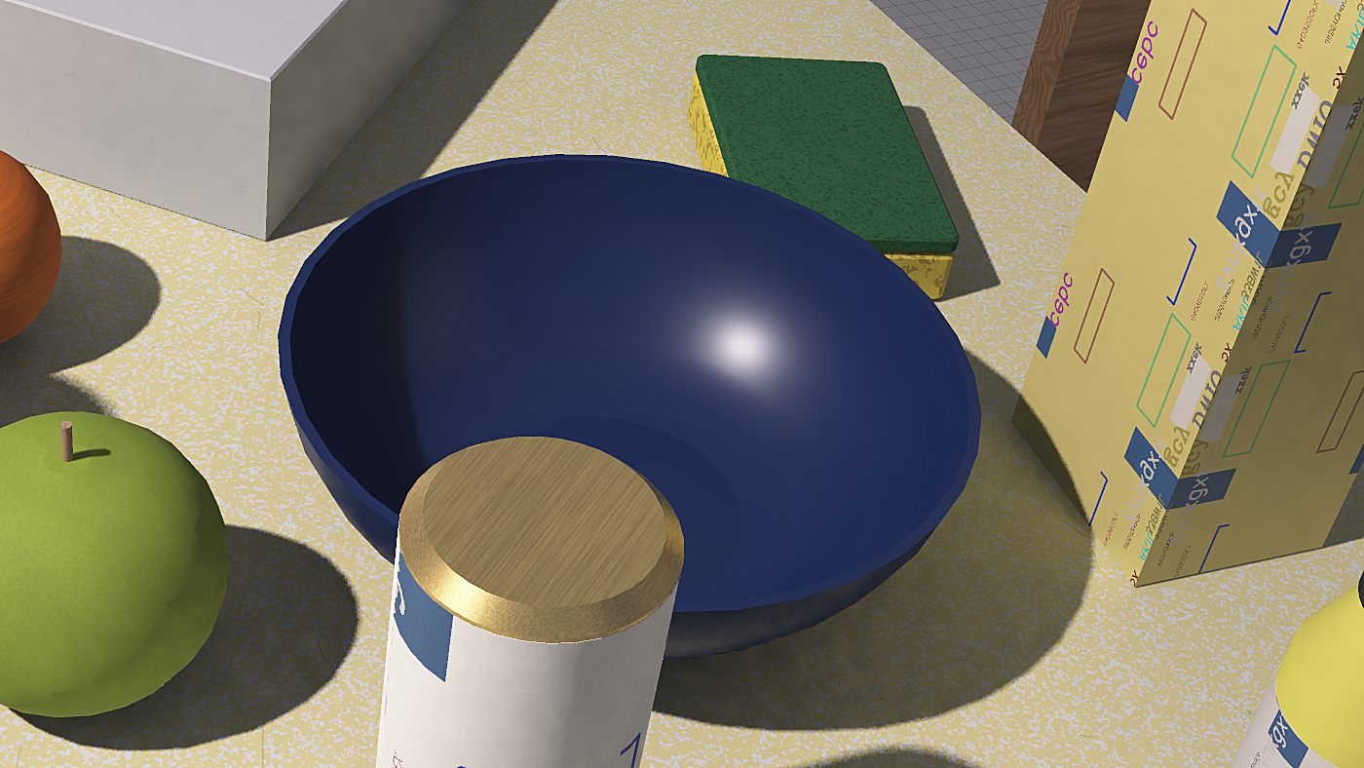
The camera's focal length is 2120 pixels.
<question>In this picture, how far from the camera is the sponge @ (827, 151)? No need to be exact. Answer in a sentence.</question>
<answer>The range from the camera to the sponge @ (827, 151) is 70 cm.</answer>
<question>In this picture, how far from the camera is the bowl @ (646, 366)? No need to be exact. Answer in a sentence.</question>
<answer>The range from the camera to the bowl @ (646, 366) is 62 cm.</answer>
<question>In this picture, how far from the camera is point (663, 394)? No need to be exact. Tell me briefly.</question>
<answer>The range from the camera to point (663, 394) is 62 cm.</answer>
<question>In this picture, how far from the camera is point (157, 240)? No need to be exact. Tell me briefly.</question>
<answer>The range from the camera to point (157, 240) is 65 cm.</answer>
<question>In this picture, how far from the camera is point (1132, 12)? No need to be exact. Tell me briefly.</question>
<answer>The range from the camera to point (1132, 12) is 187 cm.</answer>
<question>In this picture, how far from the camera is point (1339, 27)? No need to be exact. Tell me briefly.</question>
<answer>The range from the camera to point (1339, 27) is 49 cm.</answer>
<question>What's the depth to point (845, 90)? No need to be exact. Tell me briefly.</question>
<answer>The camera's distance to point (845, 90) comes out to 73 cm.</answer>
